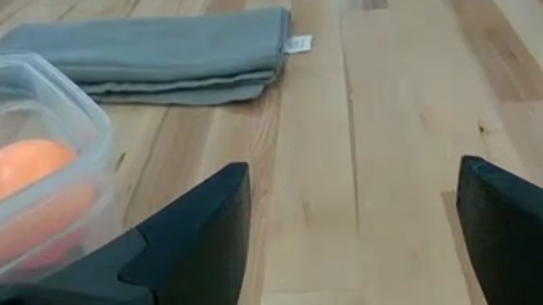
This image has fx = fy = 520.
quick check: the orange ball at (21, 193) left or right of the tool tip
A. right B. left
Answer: B
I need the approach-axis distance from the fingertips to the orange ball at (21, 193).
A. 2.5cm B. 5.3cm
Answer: B
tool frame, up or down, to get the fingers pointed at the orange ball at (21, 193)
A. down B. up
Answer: A
